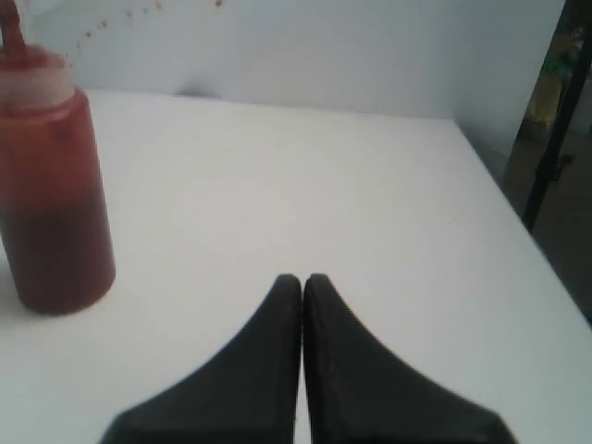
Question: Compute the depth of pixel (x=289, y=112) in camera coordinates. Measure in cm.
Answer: about 73.1 centimeters

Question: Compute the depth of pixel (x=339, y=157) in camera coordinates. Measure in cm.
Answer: about 61.2 centimeters

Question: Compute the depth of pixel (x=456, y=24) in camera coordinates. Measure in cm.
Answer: about 66.6 centimeters

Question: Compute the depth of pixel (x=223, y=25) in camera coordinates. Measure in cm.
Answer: about 67.7 centimeters

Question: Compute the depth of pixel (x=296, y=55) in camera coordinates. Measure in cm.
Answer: about 70.0 centimeters

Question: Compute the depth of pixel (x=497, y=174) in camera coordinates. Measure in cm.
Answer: about 80.4 centimeters

